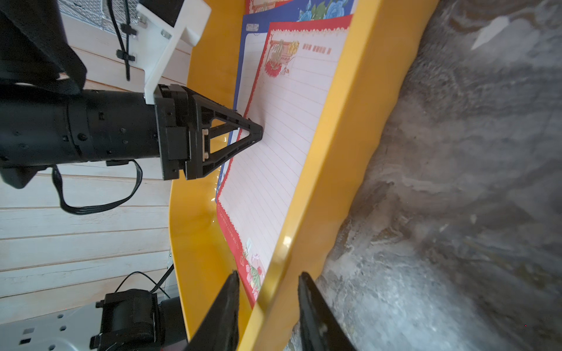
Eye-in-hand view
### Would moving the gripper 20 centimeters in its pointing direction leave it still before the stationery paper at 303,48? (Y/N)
N

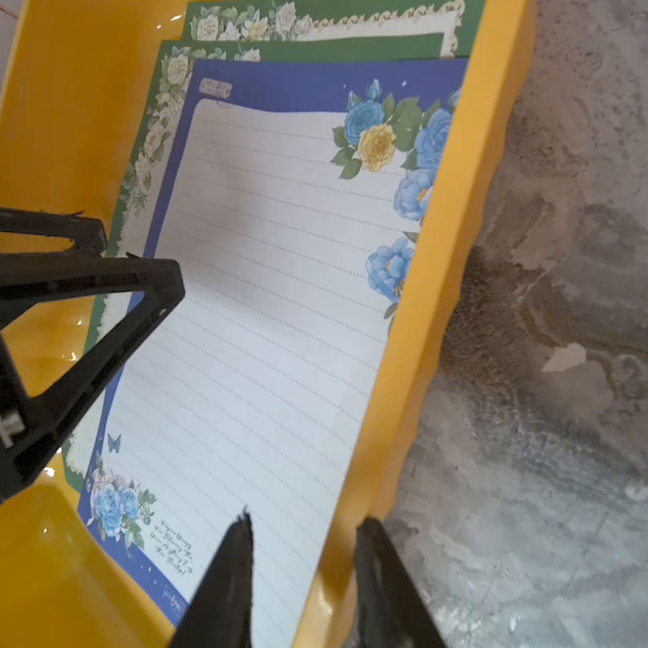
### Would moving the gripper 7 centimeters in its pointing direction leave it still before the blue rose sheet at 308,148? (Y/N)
Y

